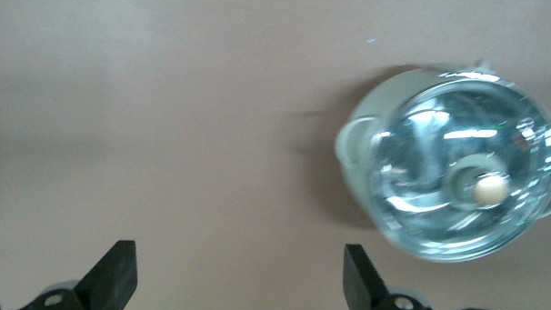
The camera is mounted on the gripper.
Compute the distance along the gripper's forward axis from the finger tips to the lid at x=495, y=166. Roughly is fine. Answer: 23 cm
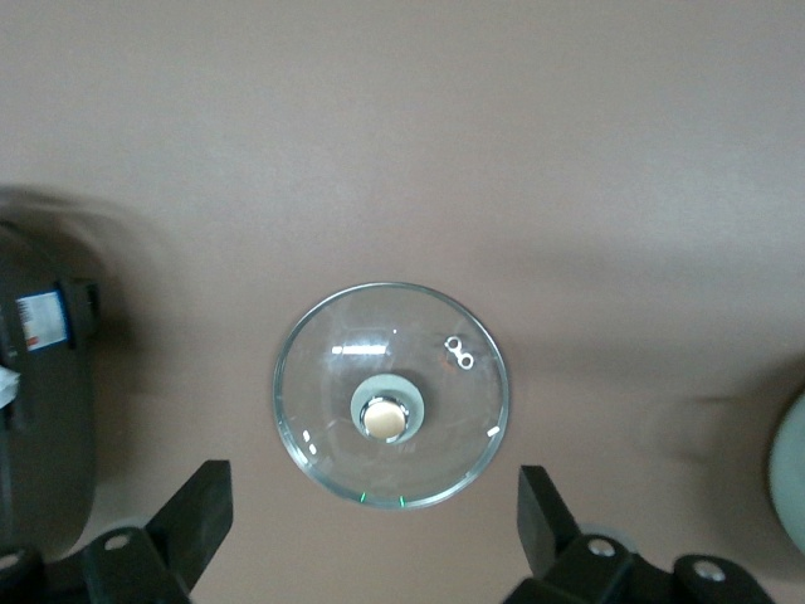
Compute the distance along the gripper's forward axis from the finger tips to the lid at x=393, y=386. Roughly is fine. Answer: 29 cm
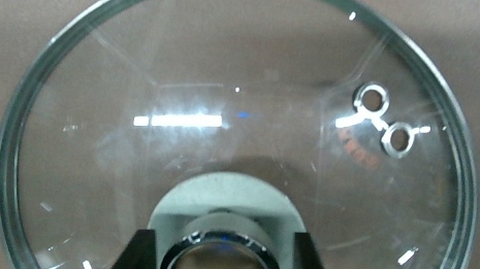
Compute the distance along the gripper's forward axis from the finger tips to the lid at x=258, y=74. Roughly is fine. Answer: 3 cm
